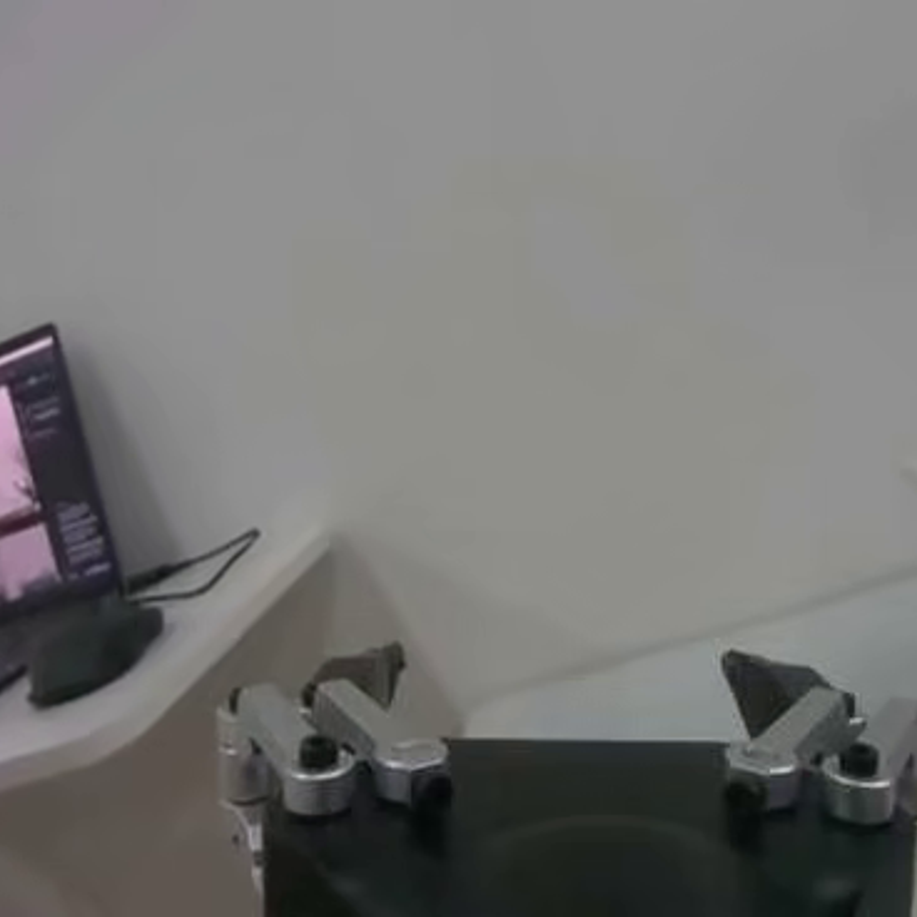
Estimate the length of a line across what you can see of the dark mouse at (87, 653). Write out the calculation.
Real size ~ 9.3 cm
Edges: (29, 689), (159, 610)
Size in the image = sqrt((159 - 29)**2 + (689 - 610)**2) = 152 px
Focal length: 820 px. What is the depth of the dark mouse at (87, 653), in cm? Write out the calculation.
Distance = focal length * real size / size in the image = 820 * 9.3 / 152 = 50.2 cm
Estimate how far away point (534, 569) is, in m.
0.740
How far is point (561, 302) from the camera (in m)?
0.686
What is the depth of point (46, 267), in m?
0.734
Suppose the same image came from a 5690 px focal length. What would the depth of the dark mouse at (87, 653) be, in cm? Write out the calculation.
Distance = focal length * real size / size in the image = 5690 * 9.3 / 152 = 348.1 cm
